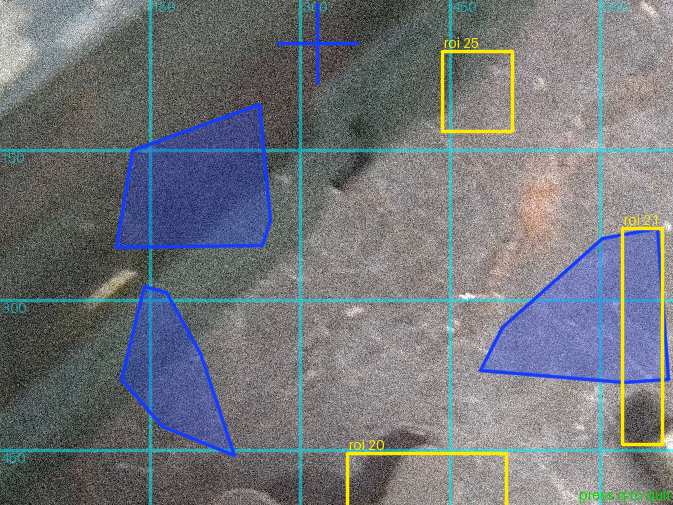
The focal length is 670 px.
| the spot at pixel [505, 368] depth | 0.157 m. |
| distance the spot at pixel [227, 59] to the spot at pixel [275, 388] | 0.075 m. |
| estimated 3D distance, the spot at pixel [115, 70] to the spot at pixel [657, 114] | 0.139 m. |
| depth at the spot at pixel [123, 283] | 0.155 m. |
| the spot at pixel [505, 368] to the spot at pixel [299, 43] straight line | 0.090 m. |
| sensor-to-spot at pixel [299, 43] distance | 0.174 m. |
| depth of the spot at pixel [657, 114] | 0.180 m. |
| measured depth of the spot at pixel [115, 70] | 0.168 m. |
